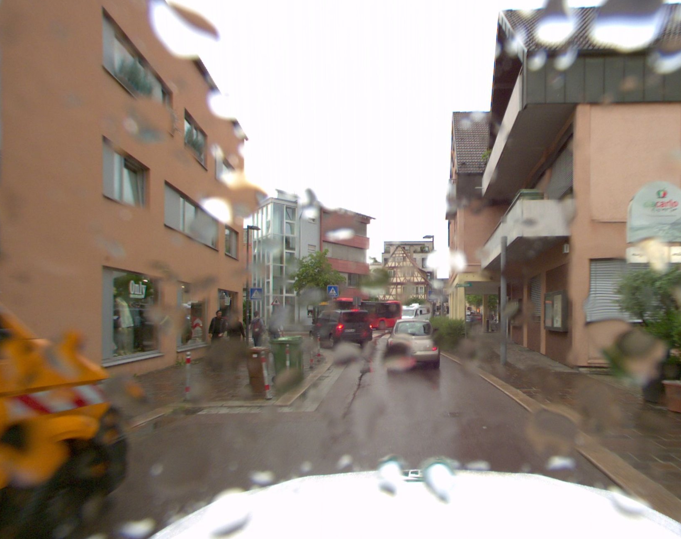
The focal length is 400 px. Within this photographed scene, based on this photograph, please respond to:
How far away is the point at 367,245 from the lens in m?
47.9

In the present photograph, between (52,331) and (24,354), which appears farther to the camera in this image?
(52,331)

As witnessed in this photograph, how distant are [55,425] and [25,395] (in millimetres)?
254

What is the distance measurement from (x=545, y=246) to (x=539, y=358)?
368 centimetres

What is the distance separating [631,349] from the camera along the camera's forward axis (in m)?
9.47

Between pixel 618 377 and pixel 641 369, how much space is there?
2865 mm

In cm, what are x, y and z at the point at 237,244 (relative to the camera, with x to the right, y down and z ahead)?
(-475, -109, 2110)

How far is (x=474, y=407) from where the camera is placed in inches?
251

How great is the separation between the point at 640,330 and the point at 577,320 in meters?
4.27

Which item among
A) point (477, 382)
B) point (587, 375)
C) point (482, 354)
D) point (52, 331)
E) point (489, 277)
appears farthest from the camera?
point (489, 277)

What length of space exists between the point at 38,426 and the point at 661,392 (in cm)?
812

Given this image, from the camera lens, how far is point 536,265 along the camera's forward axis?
14191 mm

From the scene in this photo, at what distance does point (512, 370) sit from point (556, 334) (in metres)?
2.70

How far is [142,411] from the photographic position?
118 inches

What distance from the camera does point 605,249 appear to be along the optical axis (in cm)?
990

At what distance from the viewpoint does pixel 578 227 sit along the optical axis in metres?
10.1

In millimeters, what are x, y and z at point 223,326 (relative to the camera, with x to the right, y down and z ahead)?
(-4240, 2203, 16156)

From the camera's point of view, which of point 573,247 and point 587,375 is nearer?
point 587,375

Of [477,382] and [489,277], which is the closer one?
[477,382]

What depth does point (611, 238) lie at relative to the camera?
9.88 metres

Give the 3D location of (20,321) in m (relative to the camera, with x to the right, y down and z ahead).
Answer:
(-1.75, 0.31, 2.61)

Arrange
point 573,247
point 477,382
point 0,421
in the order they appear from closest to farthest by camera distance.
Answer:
point 0,421, point 477,382, point 573,247

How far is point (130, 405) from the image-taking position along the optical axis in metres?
2.91
